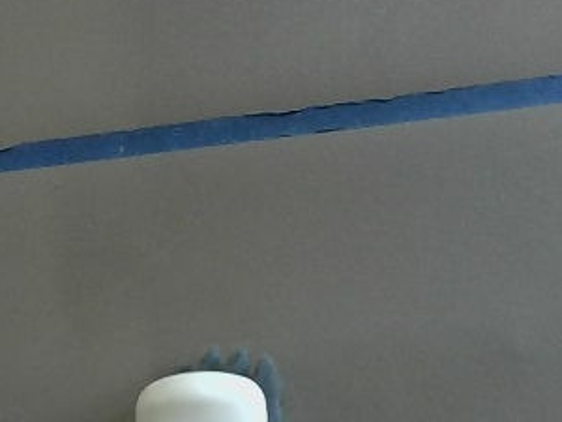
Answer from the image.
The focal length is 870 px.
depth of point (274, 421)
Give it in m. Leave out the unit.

0.302

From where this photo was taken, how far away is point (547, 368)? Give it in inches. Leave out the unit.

11.6

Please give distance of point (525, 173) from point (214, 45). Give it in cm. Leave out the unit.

12.2

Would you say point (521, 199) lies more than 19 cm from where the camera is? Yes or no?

yes

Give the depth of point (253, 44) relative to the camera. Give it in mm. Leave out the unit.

324

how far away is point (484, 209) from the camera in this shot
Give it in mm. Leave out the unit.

305

